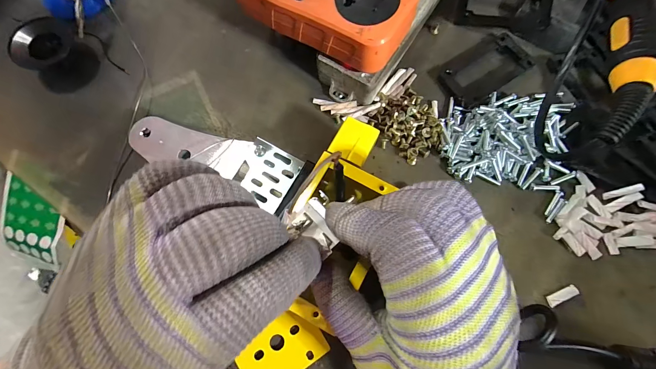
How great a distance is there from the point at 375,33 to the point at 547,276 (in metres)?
0.214

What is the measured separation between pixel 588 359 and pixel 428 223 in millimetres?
183

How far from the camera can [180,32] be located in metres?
0.261

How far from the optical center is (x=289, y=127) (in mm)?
235

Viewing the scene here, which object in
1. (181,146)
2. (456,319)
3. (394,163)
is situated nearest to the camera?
(456,319)

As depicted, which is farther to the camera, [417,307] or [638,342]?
[638,342]

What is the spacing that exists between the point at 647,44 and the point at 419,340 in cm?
16.5

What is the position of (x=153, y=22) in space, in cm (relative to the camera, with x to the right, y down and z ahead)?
(-16.6, -15.5, 26.5)

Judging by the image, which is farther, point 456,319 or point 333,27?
point 333,27

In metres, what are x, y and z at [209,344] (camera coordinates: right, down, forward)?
(-0.036, 0.048, 0.084)

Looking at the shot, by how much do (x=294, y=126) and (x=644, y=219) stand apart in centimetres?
27.3

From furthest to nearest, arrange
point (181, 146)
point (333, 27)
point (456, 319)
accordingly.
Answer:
point (181, 146) > point (333, 27) > point (456, 319)

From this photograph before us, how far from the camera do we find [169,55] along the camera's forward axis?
0.253m

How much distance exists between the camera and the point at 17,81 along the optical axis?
24.3cm

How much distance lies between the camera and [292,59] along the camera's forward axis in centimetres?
24.9

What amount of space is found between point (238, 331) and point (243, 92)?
20.8 cm

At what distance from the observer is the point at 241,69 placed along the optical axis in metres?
0.250

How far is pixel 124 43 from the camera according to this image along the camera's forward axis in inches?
9.92

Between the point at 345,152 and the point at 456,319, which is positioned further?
the point at 345,152

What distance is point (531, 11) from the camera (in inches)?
9.53

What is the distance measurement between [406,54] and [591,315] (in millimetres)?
247

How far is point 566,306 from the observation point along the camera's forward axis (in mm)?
202

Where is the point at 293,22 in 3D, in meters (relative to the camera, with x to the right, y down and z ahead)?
(-0.024, -0.114, 0.195)
